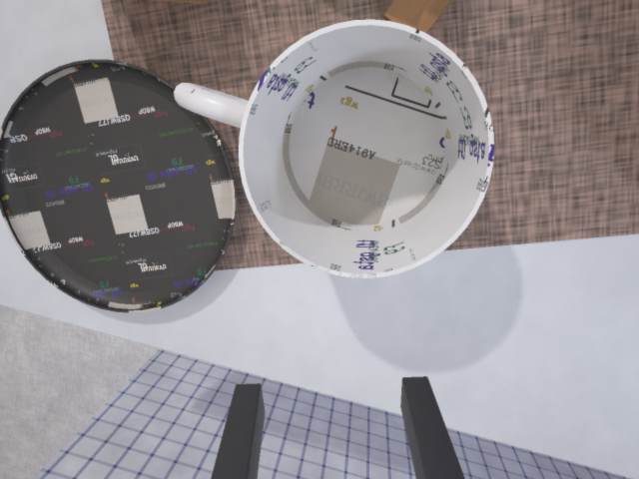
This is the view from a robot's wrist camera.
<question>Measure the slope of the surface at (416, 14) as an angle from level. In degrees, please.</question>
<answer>0</answer>
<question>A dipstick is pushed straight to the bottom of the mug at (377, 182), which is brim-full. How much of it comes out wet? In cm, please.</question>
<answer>7.0</answer>
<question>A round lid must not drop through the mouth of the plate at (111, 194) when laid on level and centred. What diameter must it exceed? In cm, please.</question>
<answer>13.9</answer>
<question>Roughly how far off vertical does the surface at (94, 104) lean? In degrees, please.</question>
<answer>90</answer>
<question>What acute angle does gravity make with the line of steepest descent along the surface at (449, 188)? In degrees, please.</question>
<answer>4</answer>
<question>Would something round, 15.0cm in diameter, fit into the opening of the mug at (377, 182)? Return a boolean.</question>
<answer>False</answer>
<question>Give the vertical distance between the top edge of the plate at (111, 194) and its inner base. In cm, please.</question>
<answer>0.9</answer>
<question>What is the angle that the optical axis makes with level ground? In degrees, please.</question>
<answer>74</answer>
